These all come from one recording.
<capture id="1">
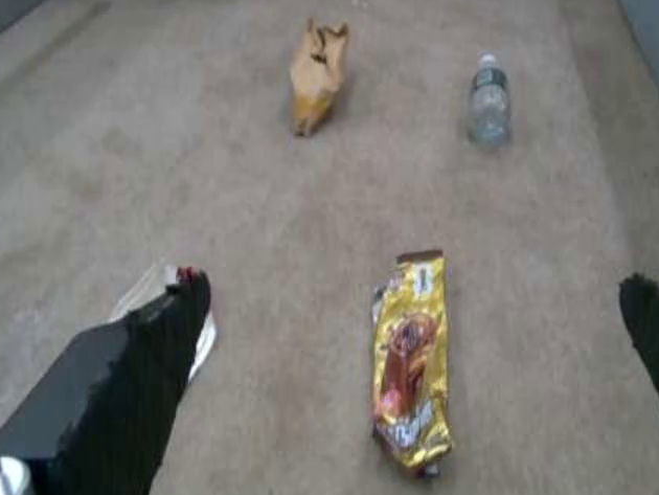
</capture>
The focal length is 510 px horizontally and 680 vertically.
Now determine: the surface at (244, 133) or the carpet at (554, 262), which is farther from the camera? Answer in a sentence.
Between the surface at (244, 133) and the carpet at (554, 262), the object deeper in the scene is the surface at (244, 133).

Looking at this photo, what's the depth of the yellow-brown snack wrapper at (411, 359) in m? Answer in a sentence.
The depth at the yellow-brown snack wrapper at (411, 359) is 0.450 meters.

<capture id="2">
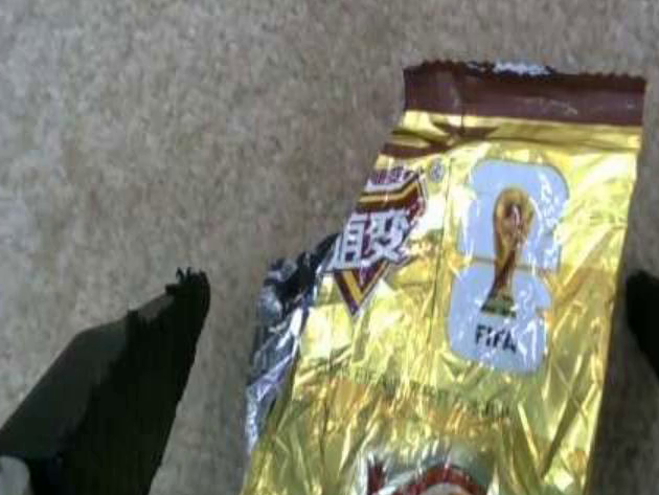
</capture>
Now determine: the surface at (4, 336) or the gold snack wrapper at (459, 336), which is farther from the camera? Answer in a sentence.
Checking the surface at (4, 336) against the gold snack wrapper at (459, 336), the farther from the camera turns out to be the surface at (4, 336).

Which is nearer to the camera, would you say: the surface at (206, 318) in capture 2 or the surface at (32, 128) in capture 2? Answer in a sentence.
Of the surface at (206, 318) in capture 2 and the surface at (32, 128) in capture 2, the camera is closer to the surface at (206, 318) in capture 2.

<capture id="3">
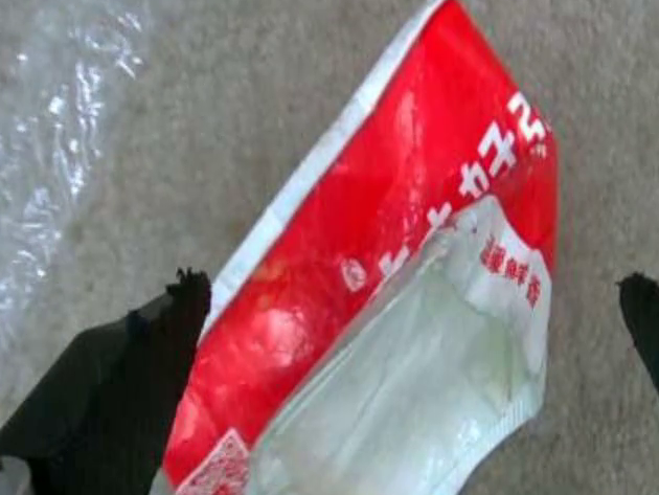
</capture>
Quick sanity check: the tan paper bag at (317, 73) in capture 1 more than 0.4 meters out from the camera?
Yes

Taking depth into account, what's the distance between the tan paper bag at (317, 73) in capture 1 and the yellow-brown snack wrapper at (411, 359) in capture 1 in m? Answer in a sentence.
Taking depth into account, the tan paper bag at (317, 73) in capture 1 and the yellow-brown snack wrapper at (411, 359) in capture 1 are 0.419 meters apart.

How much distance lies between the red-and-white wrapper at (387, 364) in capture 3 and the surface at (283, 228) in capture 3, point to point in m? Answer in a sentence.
The real-world distance between the red-and-white wrapper at (387, 364) in capture 3 and the surface at (283, 228) in capture 3 is approximately 0.046 meters.

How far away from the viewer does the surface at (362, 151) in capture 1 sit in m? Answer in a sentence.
The z-distance from the camera to the surface at (362, 151) in capture 1 is 0.711 meters.

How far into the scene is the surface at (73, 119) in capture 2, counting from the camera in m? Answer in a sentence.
The surface at (73, 119) in capture 2 is at a depth of 0.143 meters.

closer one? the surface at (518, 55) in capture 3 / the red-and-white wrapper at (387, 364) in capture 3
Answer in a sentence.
From the camera's viewpoint, the closer of the surface at (518, 55) in capture 3 and the red-and-white wrapper at (387, 364) in capture 3 is the red-and-white wrapper at (387, 364) in capture 3.

